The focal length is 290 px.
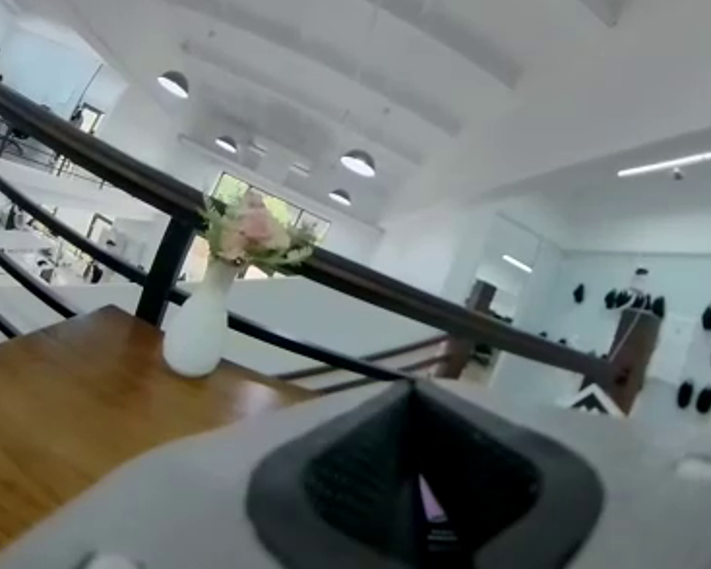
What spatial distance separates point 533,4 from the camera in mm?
1982

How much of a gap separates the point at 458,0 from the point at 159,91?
18.054ft

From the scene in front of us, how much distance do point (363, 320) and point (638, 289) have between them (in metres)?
1.91

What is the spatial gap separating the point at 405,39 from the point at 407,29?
176 mm

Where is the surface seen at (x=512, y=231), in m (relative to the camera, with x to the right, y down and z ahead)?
(3.096, -1.010, 5.191)

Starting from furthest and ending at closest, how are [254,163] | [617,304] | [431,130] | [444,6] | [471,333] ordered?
1. [254,163]
2. [431,130]
3. [617,304]
4. [444,6]
5. [471,333]

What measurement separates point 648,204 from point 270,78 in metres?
7.19

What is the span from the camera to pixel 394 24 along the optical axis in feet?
9.92

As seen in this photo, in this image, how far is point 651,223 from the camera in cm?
308.6

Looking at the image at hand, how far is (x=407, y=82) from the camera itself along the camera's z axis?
3.93 metres

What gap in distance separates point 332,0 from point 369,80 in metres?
1.45

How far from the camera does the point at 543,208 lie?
15.686 ft

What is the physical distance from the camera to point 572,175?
214.3 cm

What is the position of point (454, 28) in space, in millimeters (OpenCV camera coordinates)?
(1195, -3331, 2785)

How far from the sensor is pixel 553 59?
8.138 feet

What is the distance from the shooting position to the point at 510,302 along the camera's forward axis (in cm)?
536.5

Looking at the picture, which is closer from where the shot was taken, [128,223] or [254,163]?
[128,223]

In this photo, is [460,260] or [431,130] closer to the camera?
[460,260]

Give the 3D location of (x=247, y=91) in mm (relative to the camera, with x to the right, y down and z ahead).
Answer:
(-2305, -3767, 5034)

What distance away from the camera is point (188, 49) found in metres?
4.45

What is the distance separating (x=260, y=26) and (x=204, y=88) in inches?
76.96

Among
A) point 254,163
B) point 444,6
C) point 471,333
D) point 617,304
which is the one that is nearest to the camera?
point 471,333

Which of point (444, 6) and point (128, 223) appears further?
point (128, 223)
